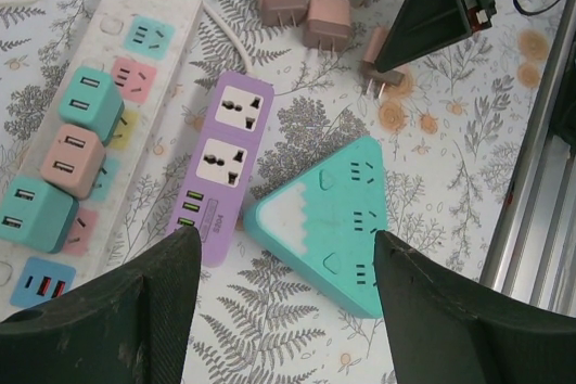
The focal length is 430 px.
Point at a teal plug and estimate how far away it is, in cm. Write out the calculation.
Pixel: (92, 106)
Opposite edges: (67, 88), (119, 116)
Size in pixels = √((119 - 67)² + (116 - 88)²) = 59 px
Real size ≈ 4.2 cm
Distance from the camera = focal length × real size / size in pixels = 430 × 4.2 / 59 = 30.6 cm
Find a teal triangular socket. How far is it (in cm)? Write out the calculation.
Pixel: (319, 221)
Opposite edges: (245, 227), (386, 227)
Size in pixels = 386 - 245 = 141 px
Real size ≈ 11.7 cm
Distance from the camera = focal length × real size / size in pixels = 430 × 11.7 / 141 = 35.7 cm
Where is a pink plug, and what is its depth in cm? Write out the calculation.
Pixel: (73, 162)
Opposite edges: (61, 187), (87, 130)
Size in pixels = √((87 - 61)² + (187 - 130)²) = 63 px
Real size ≈ 4.1 cm
Distance from the camera = focal length × real size / size in pixels = 430 × 4.1 / 63 = 28.0 cm
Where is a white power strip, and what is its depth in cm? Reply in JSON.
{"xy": [140, 3], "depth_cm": 36.0}
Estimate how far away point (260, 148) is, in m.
0.380
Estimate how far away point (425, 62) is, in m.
0.438
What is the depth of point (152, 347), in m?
0.099
